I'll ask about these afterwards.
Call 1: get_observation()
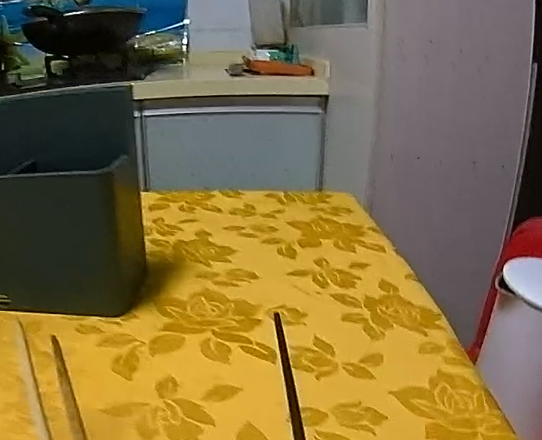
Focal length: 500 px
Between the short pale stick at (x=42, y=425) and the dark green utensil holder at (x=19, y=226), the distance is 15.3 centimeters.
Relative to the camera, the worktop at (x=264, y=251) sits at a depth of 46.8 centimeters.
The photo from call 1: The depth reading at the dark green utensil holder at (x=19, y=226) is 32.9 centimeters.
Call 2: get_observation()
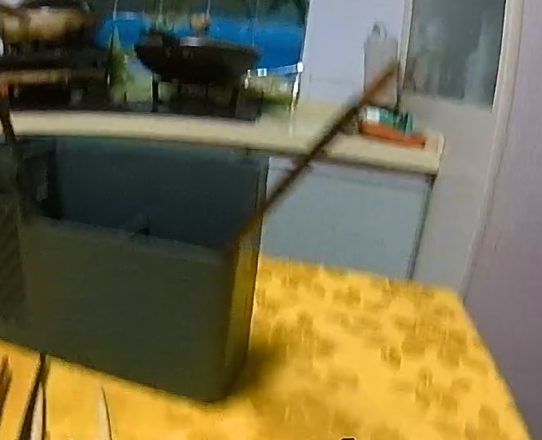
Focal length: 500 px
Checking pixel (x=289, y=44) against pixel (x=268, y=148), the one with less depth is pixel (x=268, y=148).
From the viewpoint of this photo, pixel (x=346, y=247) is 106.6 centimeters away.
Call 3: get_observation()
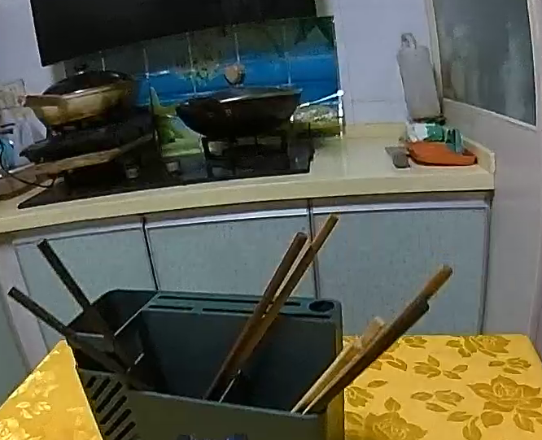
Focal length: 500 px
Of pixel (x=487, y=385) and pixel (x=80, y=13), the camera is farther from pixel (x=80, y=13).
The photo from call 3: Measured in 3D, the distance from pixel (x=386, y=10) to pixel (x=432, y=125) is 38.5 centimeters.
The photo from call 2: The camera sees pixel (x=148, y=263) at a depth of 30.3 centimeters.
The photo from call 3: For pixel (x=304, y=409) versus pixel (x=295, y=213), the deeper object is pixel (x=295, y=213).
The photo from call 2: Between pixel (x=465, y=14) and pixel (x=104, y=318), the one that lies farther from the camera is pixel (x=465, y=14).
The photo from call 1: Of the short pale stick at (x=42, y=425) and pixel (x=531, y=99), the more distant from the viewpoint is pixel (x=531, y=99).
